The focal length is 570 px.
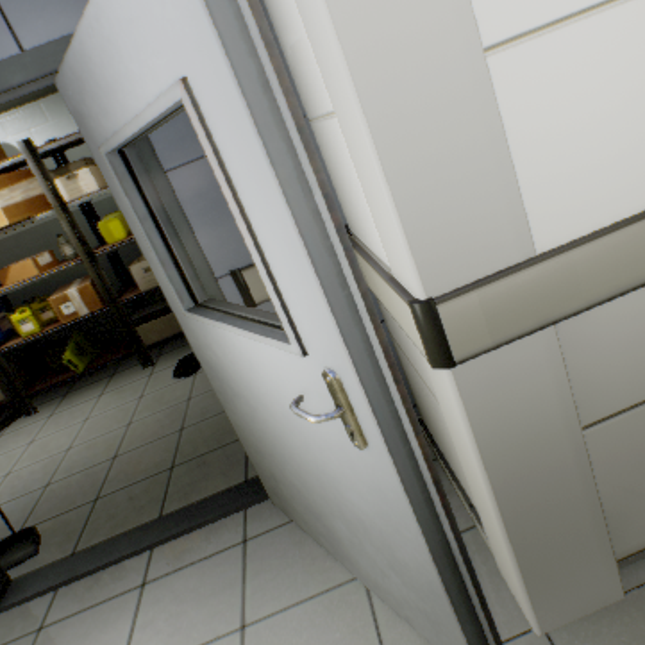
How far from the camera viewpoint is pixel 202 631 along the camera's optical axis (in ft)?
7.47

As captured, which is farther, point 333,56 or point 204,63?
point 333,56

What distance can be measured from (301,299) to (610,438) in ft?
3.18

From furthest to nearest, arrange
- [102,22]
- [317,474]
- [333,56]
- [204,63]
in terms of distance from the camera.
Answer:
[317,474] → [102,22] → [333,56] → [204,63]

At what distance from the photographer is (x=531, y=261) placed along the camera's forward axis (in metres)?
1.31

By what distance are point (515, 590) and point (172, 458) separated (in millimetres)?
2539

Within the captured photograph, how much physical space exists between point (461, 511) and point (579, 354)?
1.09 metres

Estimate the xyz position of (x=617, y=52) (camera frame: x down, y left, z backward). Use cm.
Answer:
(-60, -66, -124)

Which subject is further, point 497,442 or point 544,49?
point 497,442

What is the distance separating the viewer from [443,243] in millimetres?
1293

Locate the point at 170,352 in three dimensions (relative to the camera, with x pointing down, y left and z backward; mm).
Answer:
(314, 1527, -5960)

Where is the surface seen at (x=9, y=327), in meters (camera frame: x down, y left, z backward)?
(0.06, 3.14, -6.02)

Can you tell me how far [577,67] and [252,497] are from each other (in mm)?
2418

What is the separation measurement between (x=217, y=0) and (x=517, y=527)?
1.45 metres

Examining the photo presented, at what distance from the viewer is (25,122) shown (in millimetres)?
5696

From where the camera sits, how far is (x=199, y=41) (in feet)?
3.54

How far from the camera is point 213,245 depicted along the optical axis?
98.9 inches

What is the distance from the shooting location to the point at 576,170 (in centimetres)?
131

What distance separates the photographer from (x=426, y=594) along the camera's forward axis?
1583 mm

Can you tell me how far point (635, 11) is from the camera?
122cm

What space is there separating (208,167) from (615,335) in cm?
171

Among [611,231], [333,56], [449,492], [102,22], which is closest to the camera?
[333,56]

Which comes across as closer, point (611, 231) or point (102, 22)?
point (611, 231)
